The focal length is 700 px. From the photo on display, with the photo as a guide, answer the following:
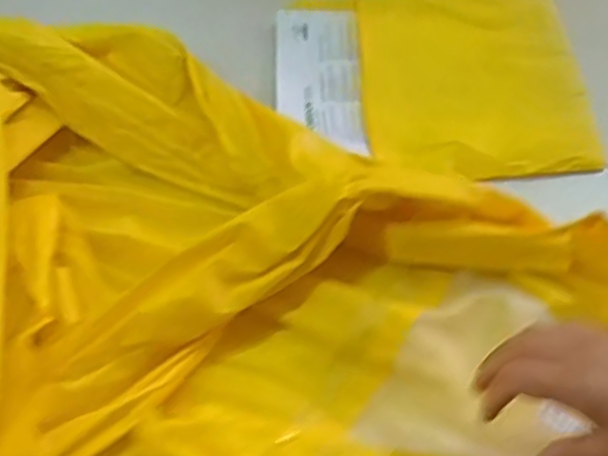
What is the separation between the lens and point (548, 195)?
661 millimetres

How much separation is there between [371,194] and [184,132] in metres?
0.207

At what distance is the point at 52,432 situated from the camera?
507 mm

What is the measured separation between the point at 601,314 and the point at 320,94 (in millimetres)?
352

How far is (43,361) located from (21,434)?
50 millimetres

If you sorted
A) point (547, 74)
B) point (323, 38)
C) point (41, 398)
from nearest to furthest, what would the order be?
point (41, 398)
point (547, 74)
point (323, 38)

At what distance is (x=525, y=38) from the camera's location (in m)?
0.701

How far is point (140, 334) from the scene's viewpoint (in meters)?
0.540

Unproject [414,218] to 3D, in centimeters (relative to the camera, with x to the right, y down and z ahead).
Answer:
(9.3, -0.8, 58.0)

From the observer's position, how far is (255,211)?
1.810ft

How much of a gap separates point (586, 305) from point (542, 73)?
257 millimetres

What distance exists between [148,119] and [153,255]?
13.1 cm

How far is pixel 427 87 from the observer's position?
2.367 ft

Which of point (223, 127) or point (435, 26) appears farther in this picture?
point (435, 26)

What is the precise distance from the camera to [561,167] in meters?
0.665

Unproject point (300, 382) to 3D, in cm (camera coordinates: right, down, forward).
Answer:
(-0.2, 12.3, 55.7)

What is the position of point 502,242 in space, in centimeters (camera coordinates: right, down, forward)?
(16.8, 1.2, 57.7)

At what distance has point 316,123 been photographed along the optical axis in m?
0.694

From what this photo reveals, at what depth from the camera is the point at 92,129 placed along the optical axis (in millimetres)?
677

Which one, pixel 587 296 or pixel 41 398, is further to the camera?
pixel 587 296

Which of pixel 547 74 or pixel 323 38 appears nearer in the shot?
pixel 547 74

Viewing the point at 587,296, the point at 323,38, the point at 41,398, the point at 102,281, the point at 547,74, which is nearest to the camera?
the point at 41,398

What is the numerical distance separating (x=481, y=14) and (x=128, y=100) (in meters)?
0.371
